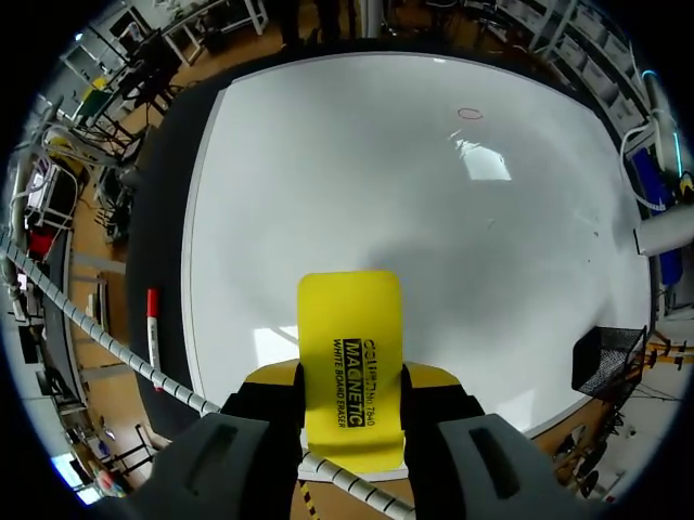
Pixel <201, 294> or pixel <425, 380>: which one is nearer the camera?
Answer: Pixel <425, 380>.
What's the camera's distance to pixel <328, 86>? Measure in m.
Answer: 0.239 meters.
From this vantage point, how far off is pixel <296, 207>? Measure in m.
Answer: 0.215 meters.
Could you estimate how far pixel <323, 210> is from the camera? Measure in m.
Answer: 0.212 meters.
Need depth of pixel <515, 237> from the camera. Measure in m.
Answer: 0.197 meters.
